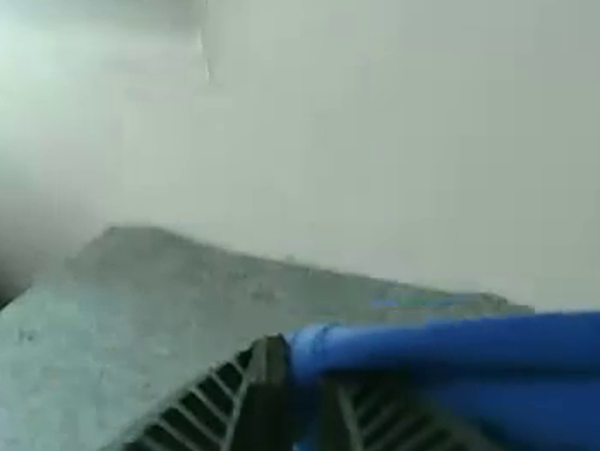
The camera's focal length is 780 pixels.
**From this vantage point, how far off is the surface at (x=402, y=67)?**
Estimated at 55.9 cm.

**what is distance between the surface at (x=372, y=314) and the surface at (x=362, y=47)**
Roughly 20.2 cm in a straight line.

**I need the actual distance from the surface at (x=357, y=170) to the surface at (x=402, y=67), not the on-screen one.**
9.8 cm

